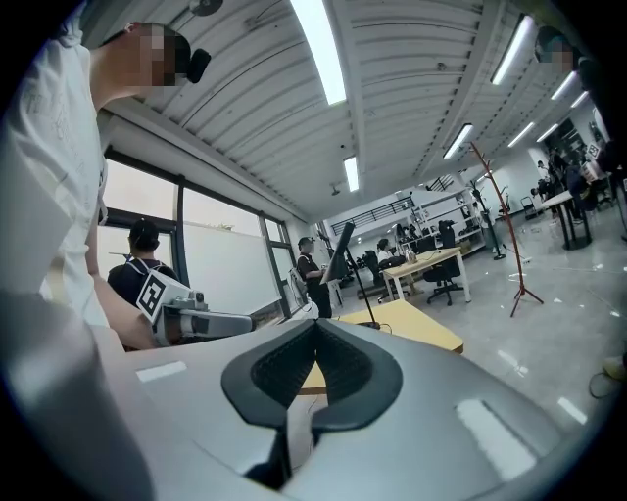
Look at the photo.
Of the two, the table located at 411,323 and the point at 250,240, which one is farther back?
the point at 250,240
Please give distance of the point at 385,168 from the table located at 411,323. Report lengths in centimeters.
372.4 centimeters
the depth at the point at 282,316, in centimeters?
254.3 centimeters
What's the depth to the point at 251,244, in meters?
2.422 meters
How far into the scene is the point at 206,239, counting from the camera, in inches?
63.0 inches
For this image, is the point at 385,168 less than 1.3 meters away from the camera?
no
